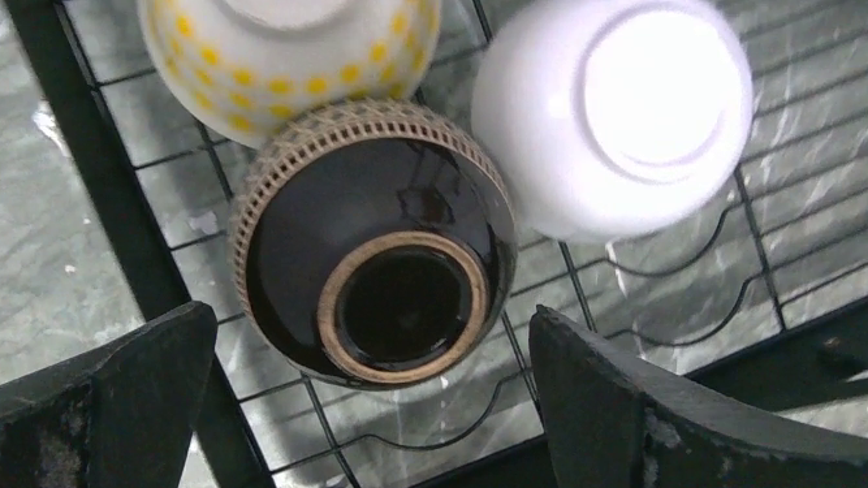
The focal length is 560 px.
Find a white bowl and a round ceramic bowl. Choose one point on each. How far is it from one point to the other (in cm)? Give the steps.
White bowl: pixel (614, 95), depth: about 19.2 cm
Round ceramic bowl: pixel (372, 237), depth: about 17.0 cm
Difference across the image: about 9.6 cm
Depth difference = 19.2 - 17.0 = 2.2 cm
Straight-line distance = sqrt(difference across the image^2 + depth difference^2) = sqrt(9.6^2 + 2.2^2) = 9.8 cm
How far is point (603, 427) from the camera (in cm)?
9.7
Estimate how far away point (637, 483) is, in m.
0.08
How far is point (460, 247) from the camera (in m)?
0.17
